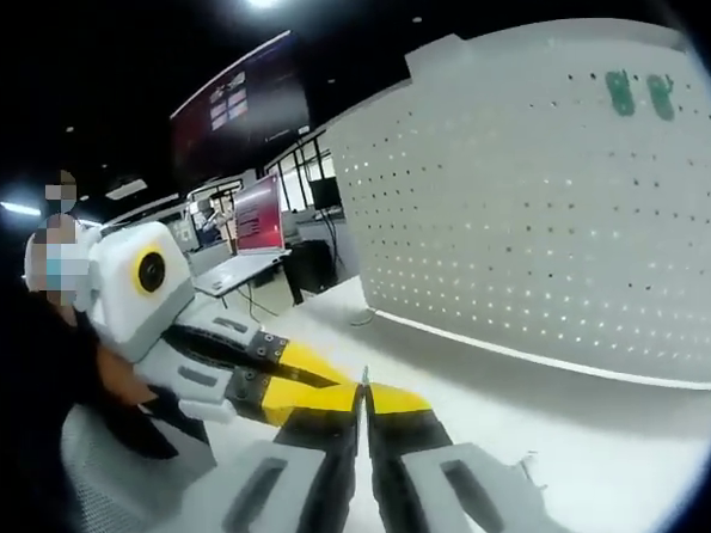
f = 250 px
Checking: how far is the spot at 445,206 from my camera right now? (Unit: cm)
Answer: 29.6 cm.
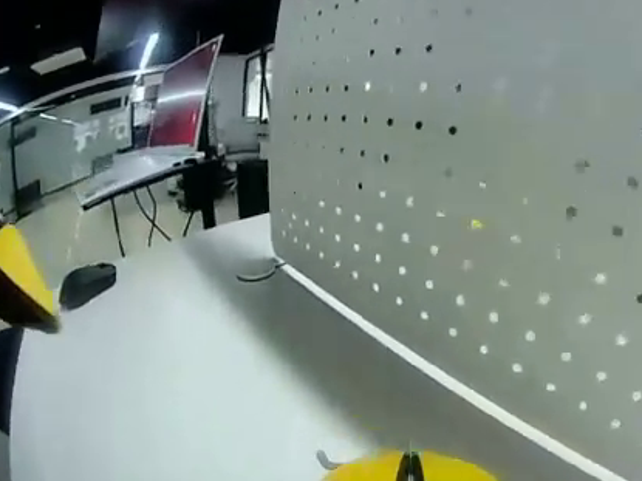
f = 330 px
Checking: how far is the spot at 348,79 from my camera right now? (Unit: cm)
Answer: 23.7 cm.
